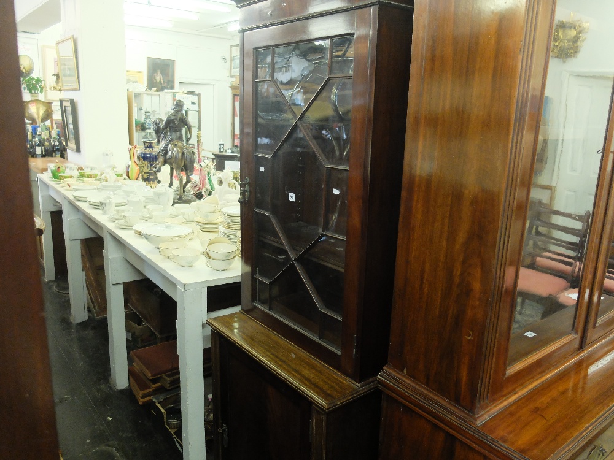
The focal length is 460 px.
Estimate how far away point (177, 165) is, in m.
2.824
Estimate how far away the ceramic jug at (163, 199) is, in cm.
270.3
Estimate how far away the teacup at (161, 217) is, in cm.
252.9
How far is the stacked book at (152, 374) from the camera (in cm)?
251.8
